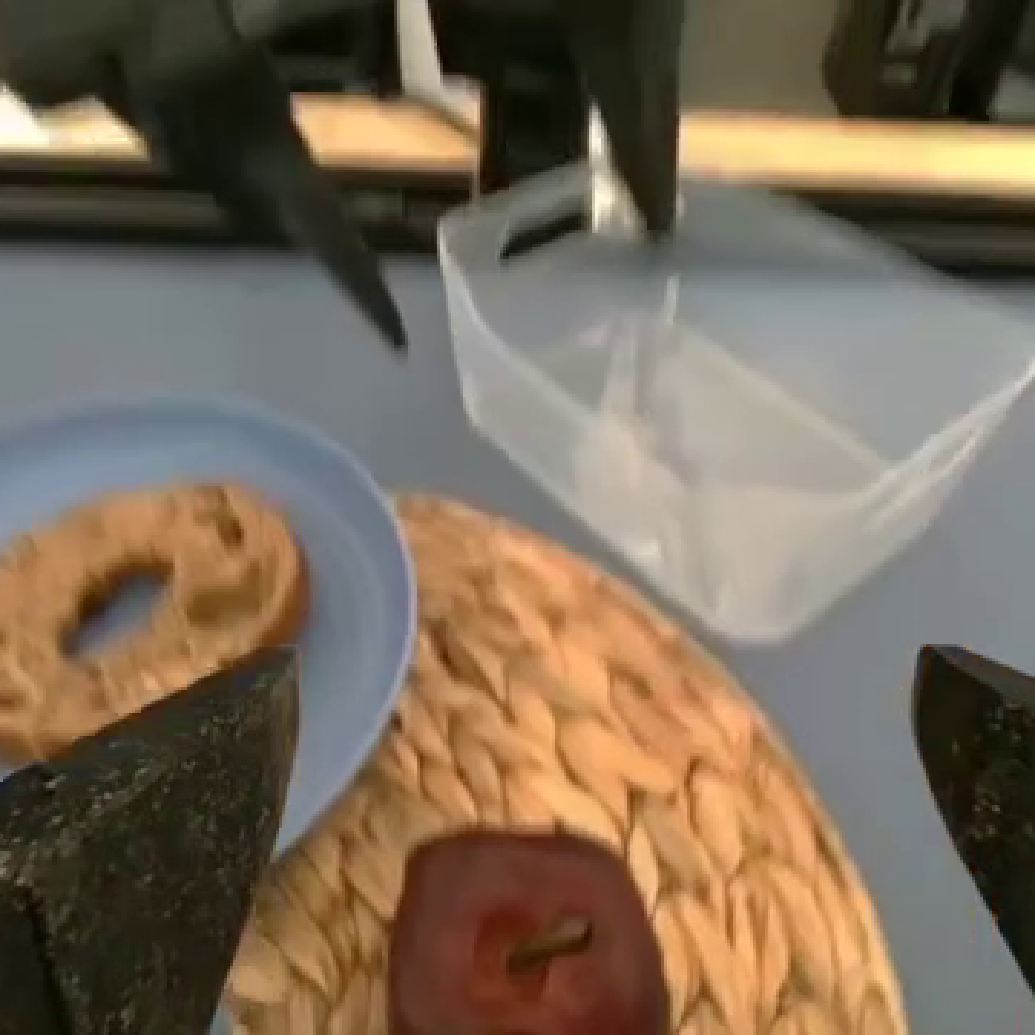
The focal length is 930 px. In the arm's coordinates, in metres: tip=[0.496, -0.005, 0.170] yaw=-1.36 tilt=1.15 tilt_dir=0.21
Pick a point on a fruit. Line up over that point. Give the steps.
Fruit: pixel (516, 935)
Where the gripper would land: (565, 967)
Gap right in the image ≈ -0.009 m
Gap up in the image ≈ 0.005 m
Image right, in the arm's axes = (cos(yaw), sin(yaw)) = (cos(-1.36), sin(-1.36)) = (0.209, -0.978)
Image up, in the arm's axes = (-sin(yaw), cos(yaw)) = (0.978, 0.209)
Move = gap right · image right + gap up · image up = -0.009 · (0.209, -0.978) + 0.005 · (0.978, 0.209) = (0.003, 0.010) m
New position = tip + move = (0.496, -0.005) + (0.003, 0.010) = (0.499, 0.005) m
Length of the move = √(0.003² + 0.010²) = 0.010 m
Lined up before moving (within 0.02 m)? 0.010 < 0.02, so yes
